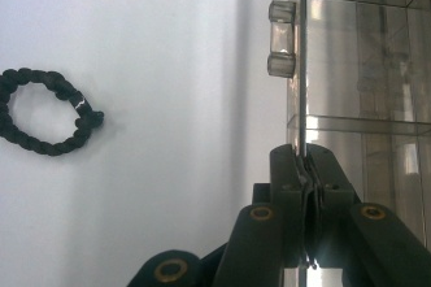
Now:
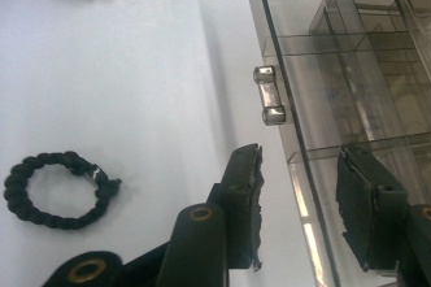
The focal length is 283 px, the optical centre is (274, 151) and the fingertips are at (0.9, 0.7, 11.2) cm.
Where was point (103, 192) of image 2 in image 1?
[84, 122]
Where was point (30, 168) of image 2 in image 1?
[12, 82]
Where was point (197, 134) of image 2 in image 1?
[203, 78]
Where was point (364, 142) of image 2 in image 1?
[386, 121]
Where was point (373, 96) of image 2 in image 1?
[415, 69]
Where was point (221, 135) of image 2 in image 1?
[231, 82]
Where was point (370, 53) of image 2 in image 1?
[426, 15]
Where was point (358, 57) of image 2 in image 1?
[410, 17]
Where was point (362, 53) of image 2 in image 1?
[416, 12]
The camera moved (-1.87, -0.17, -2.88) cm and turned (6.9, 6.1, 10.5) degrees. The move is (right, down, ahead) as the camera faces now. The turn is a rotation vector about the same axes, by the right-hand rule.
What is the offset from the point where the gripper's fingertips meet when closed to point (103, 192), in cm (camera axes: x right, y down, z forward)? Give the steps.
In image 1: (84, 122)
Lens distortion: small
With the camera's turn undone = (84, 122) rotated by (-6.9, -6.1, -10.5) degrees = (37, 196)
Shift in x = 37 - 103 = -66 px
Pixels from centre = 37 - 274 = -237 px
Depth = (focal length × move right - pixels from centre × move ahead) / shift = (283 × (-1.87) - (-237) × (-2.88)) / (-66) = (-529.21 - 682.56) / (-66) = -1211.77 / (-66) = 18.4 cm
Right of the camera ≈ -11.3 cm
Down from the camera ≈ 2.7 cm
Offset = (right, down, depth) - fingertips = (-11.3, 2.7, 18.4) - (0.9, 0.7, 11.2) = (-12.2, 2.0, 7.2) cm
If I closed now, would that point be between the fingertips? no
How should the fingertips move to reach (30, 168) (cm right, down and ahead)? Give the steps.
In image 1: (12, 82)
Lens distortion: small
With the camera's turn undone = (12, 82) rotated by (-6.9, -6.1, -10.5) degrees = (-52, 168)
Shift in x = -52 - 30 = -82 px
Pixels from centre = -52 - 274 = -326 px
Depth = (focal length × move right - pixels from centre × move ahead) / shift = (283 × (-1.87) - (-326) × (-2.88)) / (-82) = (-529.21 - 938.88) / (-82) = -1468.09 / (-82) = 17.9 cm
Right of the camera ≈ -15.6 cm
Down from the camera ≈ 1.1 cm
Offset = (right, down, depth) - fingertips = (-15.6, 1.1, 17.9) - (0.9, 0.7, 11.2) = (-16.5, 0.4, 6.7) cm
If I closed now, would that point be between the fingertips? no
